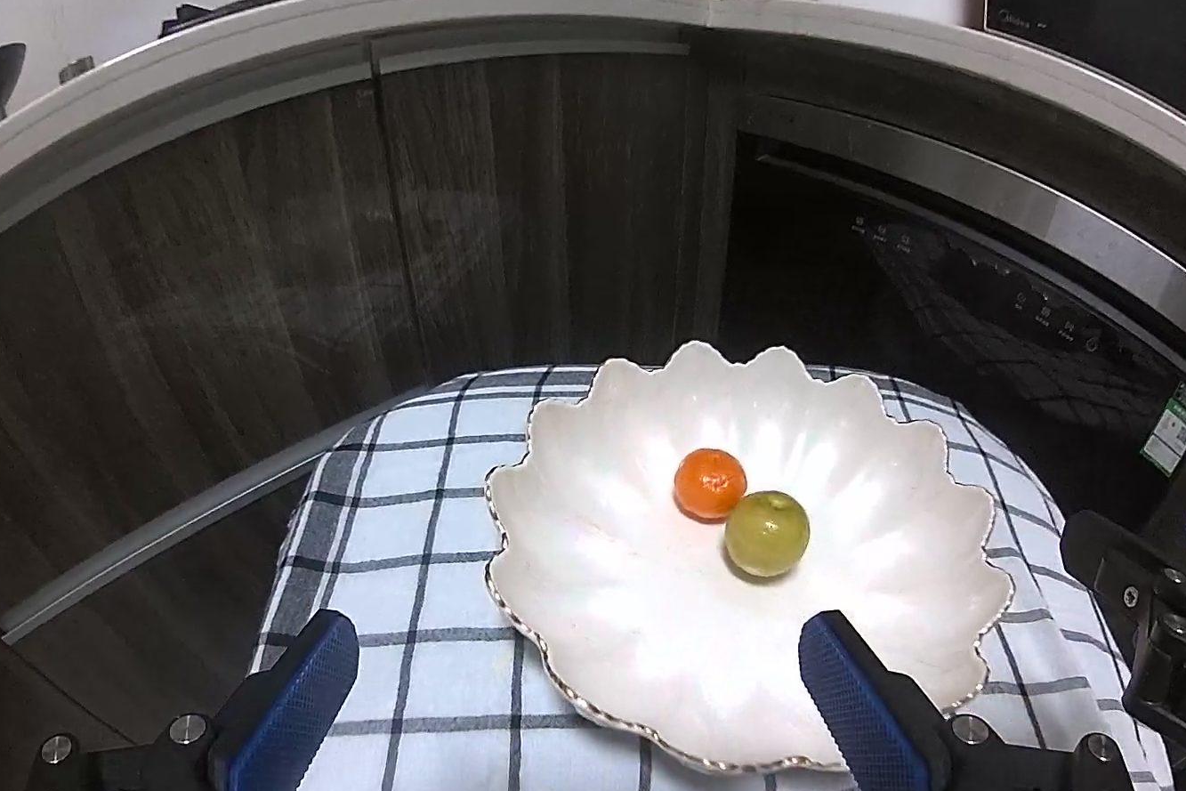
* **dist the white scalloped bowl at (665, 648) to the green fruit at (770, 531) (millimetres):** 82
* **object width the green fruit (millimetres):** 48
